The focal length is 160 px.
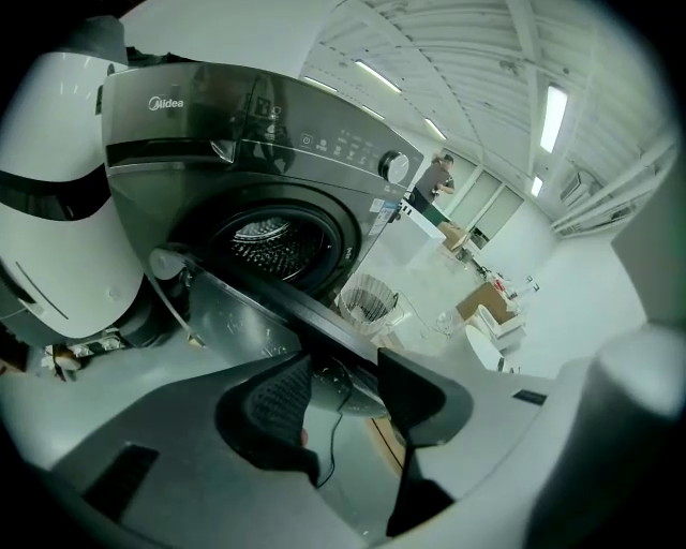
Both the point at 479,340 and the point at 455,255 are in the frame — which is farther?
the point at 455,255

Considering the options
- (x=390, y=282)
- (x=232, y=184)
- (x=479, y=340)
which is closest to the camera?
(x=232, y=184)

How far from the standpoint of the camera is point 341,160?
0.826 ft

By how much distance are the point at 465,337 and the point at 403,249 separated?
1.623 meters

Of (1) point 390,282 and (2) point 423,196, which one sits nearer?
(1) point 390,282

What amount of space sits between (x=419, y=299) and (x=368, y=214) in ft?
6.406

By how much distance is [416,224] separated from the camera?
2.242m

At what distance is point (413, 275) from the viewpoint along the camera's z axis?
2.392 m

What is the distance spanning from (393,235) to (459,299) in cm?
164.0

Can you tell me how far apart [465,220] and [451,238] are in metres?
1.527

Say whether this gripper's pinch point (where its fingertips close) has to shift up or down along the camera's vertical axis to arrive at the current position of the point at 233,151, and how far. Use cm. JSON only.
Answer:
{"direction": "up", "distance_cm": 21.1}

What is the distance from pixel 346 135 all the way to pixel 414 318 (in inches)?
73.60

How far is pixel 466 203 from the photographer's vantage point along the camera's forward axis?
14.853 ft

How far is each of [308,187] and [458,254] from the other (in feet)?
16.892

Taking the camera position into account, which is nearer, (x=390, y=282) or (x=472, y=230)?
(x=390, y=282)

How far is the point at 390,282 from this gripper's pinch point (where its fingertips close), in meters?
2.005

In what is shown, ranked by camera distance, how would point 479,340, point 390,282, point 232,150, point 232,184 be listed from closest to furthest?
point 232,150 → point 232,184 → point 479,340 → point 390,282

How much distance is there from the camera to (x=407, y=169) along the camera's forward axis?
0.352 metres

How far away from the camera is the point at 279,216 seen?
28.2cm

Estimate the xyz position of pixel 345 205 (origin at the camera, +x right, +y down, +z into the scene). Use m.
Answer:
(0.004, -0.143, 0.337)

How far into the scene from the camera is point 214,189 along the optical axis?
0.605 ft

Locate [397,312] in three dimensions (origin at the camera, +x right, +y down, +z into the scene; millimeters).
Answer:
(579, 446, 1698)

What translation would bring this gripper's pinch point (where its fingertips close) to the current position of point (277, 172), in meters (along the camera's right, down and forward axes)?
(-0.109, -0.204, 0.105)

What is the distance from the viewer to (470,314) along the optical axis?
2149 millimetres

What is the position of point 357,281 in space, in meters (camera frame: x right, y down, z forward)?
(0.104, 0.075, 1.234)

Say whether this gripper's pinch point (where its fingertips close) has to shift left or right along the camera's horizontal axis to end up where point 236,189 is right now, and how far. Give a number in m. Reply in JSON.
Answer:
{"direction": "left", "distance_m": 0.168}

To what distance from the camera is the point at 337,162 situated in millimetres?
251
